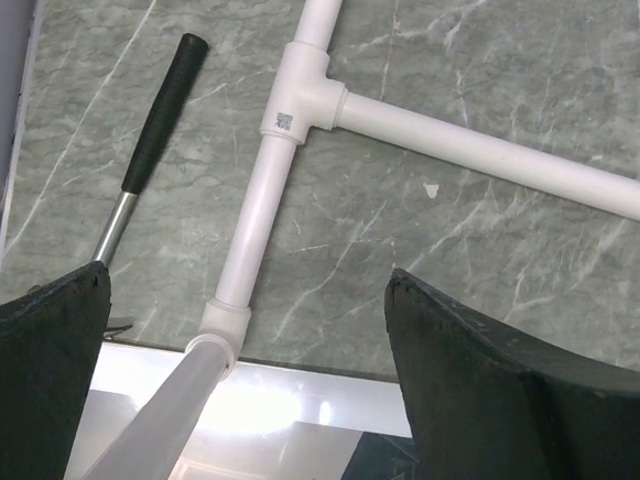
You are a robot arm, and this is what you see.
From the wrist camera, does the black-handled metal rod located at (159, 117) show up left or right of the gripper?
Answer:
Left.
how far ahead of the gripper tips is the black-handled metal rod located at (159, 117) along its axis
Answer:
201 millimeters.
